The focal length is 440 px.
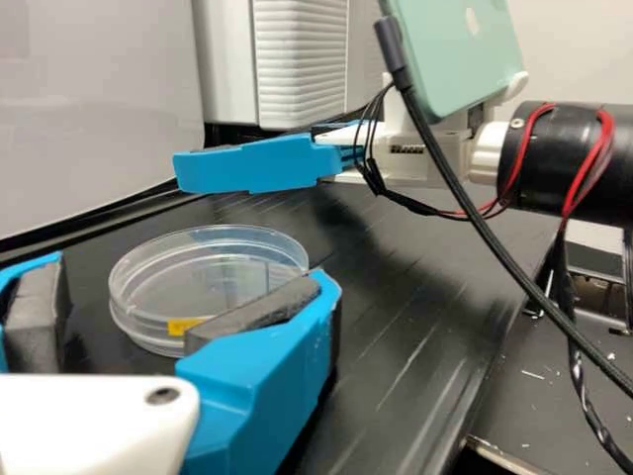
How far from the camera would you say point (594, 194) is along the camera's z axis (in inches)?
8.22

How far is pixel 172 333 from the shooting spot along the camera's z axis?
7.26 inches

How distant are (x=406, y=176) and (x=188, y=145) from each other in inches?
10.73

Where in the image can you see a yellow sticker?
[185, 325]

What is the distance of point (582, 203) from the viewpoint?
8.46 inches

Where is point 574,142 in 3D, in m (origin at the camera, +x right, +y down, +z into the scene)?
(0.123, -0.043, 0.210)

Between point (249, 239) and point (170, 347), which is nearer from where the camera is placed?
point (170, 347)

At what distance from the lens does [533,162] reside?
0.22 m

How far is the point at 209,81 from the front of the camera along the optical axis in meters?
0.46

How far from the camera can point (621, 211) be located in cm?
20.6

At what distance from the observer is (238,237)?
0.28 metres

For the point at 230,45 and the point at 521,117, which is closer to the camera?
the point at 521,117

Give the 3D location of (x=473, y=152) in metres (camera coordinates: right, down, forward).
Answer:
(0.087, -0.044, 0.243)

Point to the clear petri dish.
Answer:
(211, 272)

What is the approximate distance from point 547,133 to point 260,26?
0.30 metres

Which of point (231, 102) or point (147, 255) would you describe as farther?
point (231, 102)

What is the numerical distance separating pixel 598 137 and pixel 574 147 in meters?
0.01

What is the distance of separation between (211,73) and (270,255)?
0.894 feet

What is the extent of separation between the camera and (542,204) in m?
0.23
